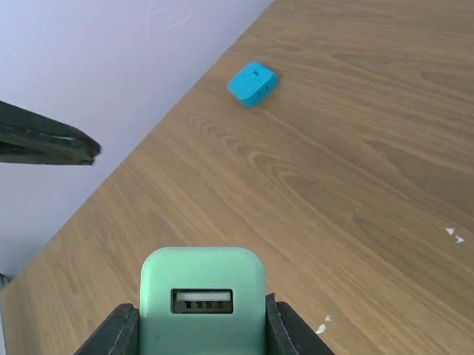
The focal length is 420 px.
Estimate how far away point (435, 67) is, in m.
0.407
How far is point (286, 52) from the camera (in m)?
0.574
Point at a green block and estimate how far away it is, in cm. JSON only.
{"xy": [203, 347], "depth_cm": 7.9}
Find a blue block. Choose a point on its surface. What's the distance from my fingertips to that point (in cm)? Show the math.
Where the fingertips would meet: at (203, 326), depth ≈ 9.6 cm
Blue block: at (255, 82), depth ≈ 54.6 cm
Ahead = object depth - fingertip depth = 54.6 - 9.6 = 45.0 cm
Right of the fingertips ≈ 7.0 cm
Down from the fingertips ≈ -16.7 cm
Distance = √(ahead² + right² + down²) = √(45.0² + 7.0² + (-16.7)²) = 48.5 cm
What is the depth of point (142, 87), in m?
0.690
